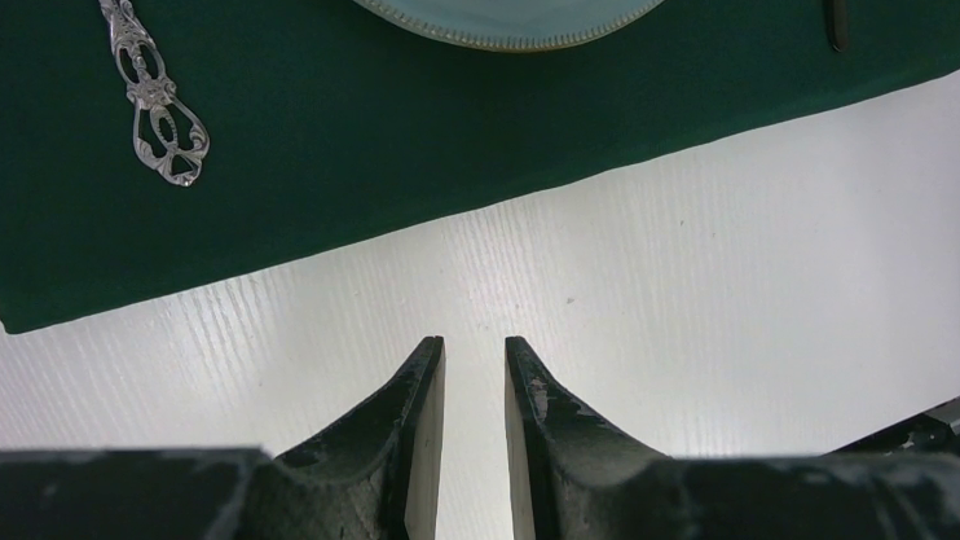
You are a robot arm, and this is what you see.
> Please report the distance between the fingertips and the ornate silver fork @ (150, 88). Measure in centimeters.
roughly 15.5 cm
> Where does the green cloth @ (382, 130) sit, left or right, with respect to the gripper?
Confirmed: left.
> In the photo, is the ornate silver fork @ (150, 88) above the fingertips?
Yes.
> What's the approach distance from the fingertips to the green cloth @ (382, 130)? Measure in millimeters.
Approximately 108 mm.
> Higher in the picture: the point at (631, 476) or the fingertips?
In the picture, the fingertips appear higher than the point at (631, 476).
